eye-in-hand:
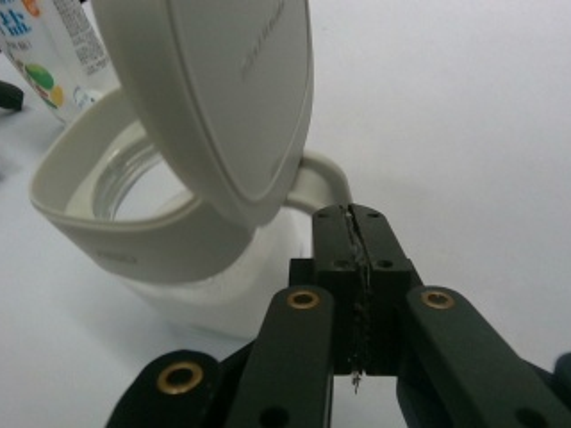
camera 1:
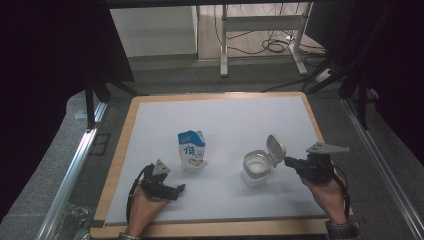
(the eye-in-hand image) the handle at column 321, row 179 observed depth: 14.8 centimeters
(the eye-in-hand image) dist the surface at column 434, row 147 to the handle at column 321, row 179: 13.3 centimeters
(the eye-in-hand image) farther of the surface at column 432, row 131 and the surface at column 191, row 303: the surface at column 432, row 131
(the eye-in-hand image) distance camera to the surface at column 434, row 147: 24.8 centimeters
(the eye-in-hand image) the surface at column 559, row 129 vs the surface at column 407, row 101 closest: the surface at column 559, row 129
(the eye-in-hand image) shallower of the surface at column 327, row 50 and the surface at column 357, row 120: the surface at column 357, row 120
